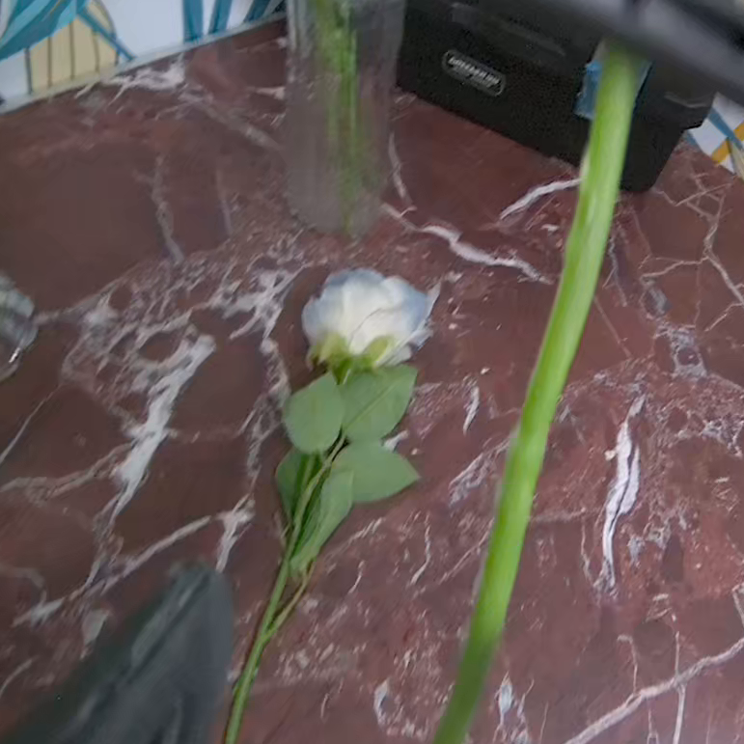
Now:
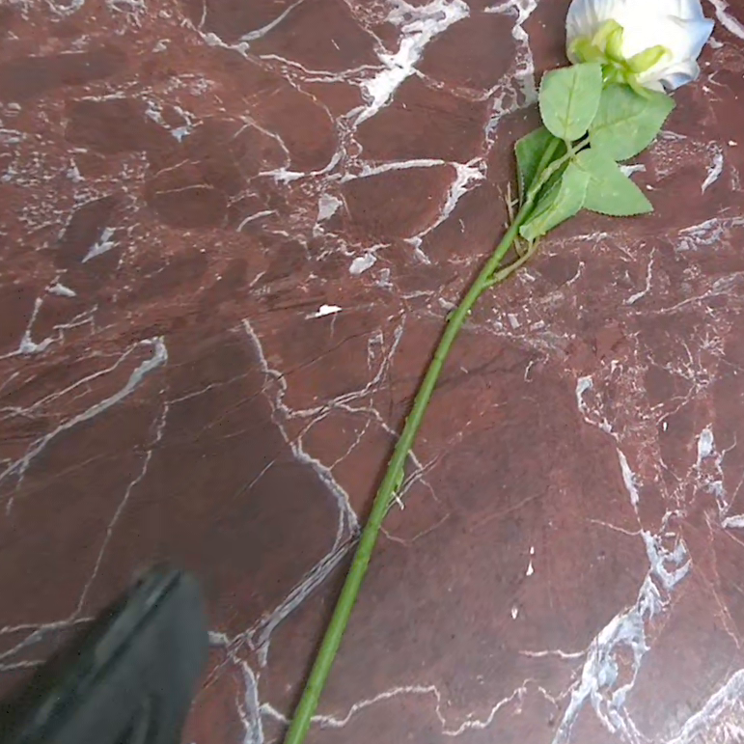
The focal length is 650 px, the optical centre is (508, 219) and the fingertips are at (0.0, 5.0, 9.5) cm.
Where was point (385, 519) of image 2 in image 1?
out of view
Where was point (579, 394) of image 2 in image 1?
[378, 707]
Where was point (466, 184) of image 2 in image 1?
[236, 532]
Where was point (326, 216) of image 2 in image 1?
[92, 638]
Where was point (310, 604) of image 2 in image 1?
out of view
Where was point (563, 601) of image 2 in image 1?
out of view
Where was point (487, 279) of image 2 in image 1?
[268, 629]
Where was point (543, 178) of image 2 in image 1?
[306, 497]
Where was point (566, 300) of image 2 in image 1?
[352, 611]
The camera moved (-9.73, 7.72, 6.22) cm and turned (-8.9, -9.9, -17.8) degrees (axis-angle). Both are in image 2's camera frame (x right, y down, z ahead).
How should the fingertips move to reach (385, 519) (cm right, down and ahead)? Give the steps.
In image 1: out of view, so can't triangulate
Estimated depth ≈ 25.4 cm
Right of the camera ≈ -4.8 cm
Down from the camera ≈ 11.0 cm
Offset = (right, down, depth) - fingertips = (-4.8, 11.0, 25.4) - (0.0, 5.0, 9.5) = (-4.8, 6.0, 15.9) cm
If I closed now, would that point be between the fingertips? no
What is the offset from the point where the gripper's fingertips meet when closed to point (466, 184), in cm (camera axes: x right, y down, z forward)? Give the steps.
In image 1: (236, 532)
Lens distortion: small
Without the rotation = (236, 532) rotated by (8.9, 9.9, 17.8) degrees = (311, 333)
Parallax in x = 311 - 466 = -155 px
Pixels from centre = 311 - 508 = -197 px
Depth = (focal length * move right - pixels from centre * move ahead) / parallax = (650 * (-9.73) - (-197) * 6.22) / (-155) = (-6324.5 - (-1225.34)) / (-155) = -5099.16 / (-155) = 32.9 cm
Right of the camera ≈ -2.1 cm
Down from the camera ≈ -1.6 cm
Offset = (right, down, depth) - fingertips = (-2.1, -1.6, 32.9) - (0.0, 5.0, 9.5) = (-2.1, -6.6, 23.4) cm
If I closed now, would that point be between the fingertips? no
